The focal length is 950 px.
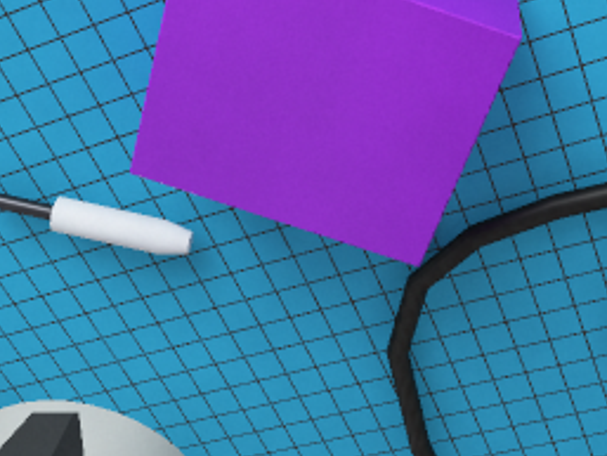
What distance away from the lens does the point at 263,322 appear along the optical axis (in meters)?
0.250

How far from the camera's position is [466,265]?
23.0 centimetres

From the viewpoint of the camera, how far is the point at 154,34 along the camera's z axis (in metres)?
0.210

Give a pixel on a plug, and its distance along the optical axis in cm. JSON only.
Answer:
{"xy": [100, 223], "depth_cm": 23.0}

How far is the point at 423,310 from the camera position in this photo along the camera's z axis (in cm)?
24.0

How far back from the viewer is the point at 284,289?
24.3 cm

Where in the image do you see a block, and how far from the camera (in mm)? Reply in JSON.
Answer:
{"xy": [322, 74], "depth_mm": 177}

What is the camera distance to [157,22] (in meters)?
0.208

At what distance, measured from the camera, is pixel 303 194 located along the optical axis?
192 mm
